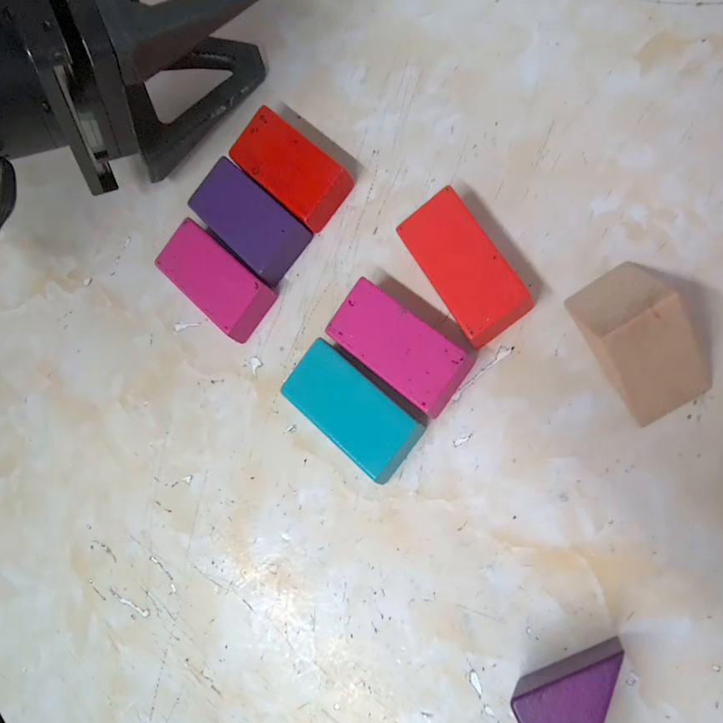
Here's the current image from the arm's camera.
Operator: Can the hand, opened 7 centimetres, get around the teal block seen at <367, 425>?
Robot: Yes.
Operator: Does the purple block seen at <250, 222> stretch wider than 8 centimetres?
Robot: No.
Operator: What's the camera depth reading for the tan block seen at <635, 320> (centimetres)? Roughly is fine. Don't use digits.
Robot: Twenty centimetres.
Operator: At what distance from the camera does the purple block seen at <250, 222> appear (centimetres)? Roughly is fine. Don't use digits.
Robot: Twenty-seven centimetres.
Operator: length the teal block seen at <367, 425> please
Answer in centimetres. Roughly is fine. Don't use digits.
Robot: Six centimetres.
